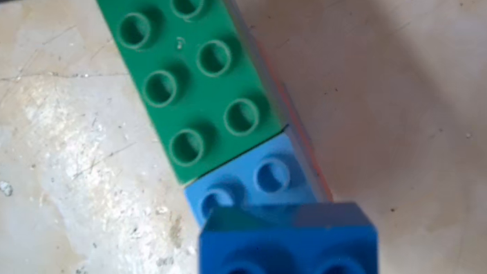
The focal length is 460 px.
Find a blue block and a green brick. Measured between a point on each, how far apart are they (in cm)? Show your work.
Blue block: pixel (289, 263), depth ≈ 8.5 cm
Green brick: pixel (211, 102), depth ≈ 13.0 cm
Difference in the image plane ≈ 3.2 cm
Depth difference = 13.0 - 8.5 = 4.5 cm
Total distance = sqrt(difference in the image plane^2 + depth difference^2) = sqrt(3.2^2 + 4.5^2) = 5.5 cm
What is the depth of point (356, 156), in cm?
20.1
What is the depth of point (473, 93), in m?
0.197
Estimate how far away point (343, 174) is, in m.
0.201
